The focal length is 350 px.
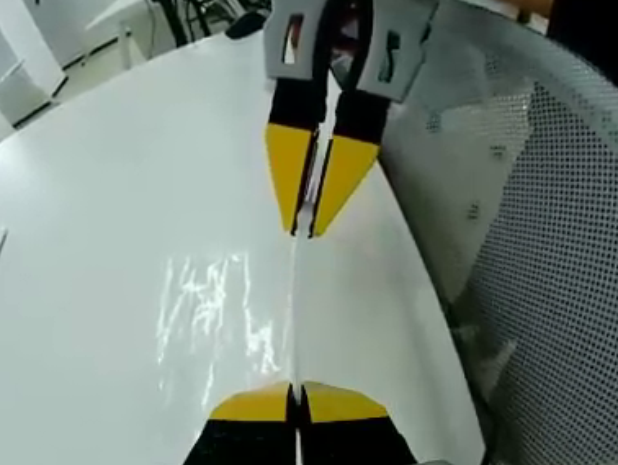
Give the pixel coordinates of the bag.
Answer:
(293,311)

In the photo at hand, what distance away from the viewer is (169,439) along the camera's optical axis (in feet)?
0.695

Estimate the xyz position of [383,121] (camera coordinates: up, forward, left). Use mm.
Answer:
(49, 146, -33)

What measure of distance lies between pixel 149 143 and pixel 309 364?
38.1 cm

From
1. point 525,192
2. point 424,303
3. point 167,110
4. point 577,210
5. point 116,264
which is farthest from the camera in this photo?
point 167,110

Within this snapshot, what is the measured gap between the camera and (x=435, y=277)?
0.286 metres

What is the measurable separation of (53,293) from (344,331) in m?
0.328

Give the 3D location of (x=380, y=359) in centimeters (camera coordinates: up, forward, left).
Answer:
(-8.8, 22.6, -5.0)

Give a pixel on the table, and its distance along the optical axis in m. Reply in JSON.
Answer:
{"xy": [84, 318], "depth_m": 0.289}

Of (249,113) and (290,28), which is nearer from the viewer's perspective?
(290,28)

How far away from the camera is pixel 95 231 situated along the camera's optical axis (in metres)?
0.360

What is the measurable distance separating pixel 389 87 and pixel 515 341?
189mm

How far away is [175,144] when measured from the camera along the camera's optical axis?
425 millimetres

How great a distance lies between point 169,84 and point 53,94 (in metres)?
3.754

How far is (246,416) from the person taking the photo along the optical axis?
86 mm

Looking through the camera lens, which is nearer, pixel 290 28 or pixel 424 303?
pixel 290 28

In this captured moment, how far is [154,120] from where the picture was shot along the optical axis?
0.482 meters

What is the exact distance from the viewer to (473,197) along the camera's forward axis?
24.9 cm

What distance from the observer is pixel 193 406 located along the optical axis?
226 millimetres
